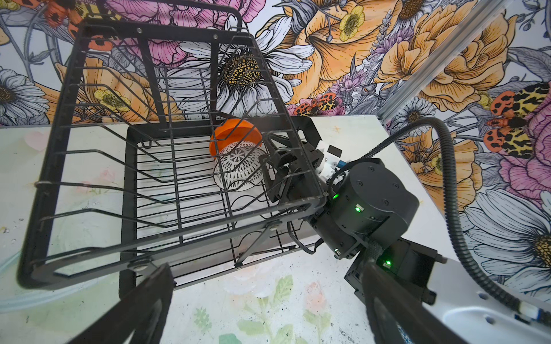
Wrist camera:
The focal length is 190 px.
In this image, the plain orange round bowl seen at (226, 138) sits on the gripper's left.
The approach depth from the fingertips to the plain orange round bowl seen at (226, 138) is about 28.8 centimetres.
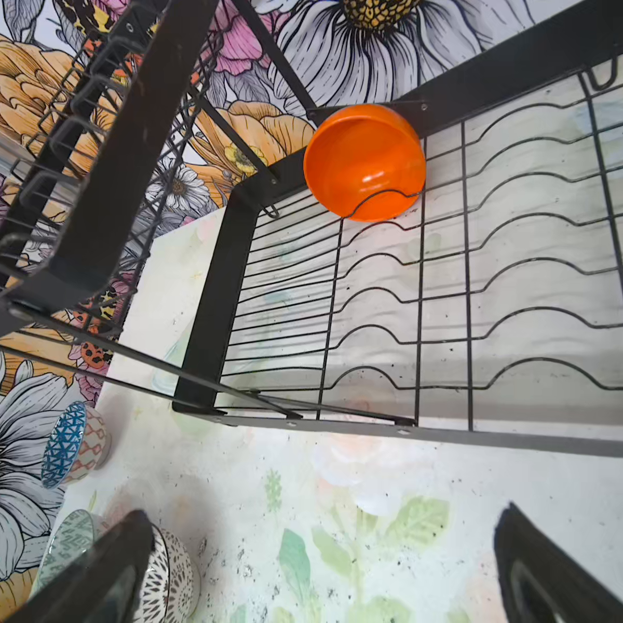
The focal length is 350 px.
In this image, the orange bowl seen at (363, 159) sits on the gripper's right.
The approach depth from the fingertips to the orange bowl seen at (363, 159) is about 30.7 centimetres.
